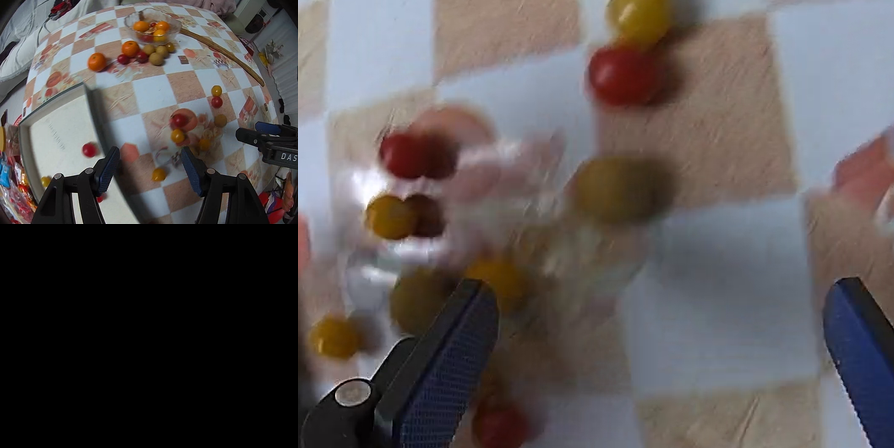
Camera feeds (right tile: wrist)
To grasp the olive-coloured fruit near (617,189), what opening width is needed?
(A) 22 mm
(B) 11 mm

A

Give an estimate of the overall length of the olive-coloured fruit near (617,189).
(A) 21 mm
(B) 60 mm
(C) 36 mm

C

